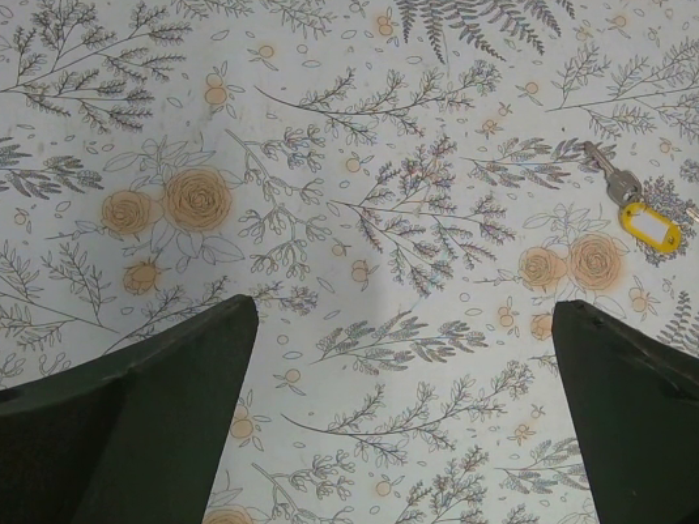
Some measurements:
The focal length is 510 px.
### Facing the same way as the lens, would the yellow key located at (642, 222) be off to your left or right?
Right.

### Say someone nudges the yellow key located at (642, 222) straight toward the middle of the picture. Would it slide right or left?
Left.

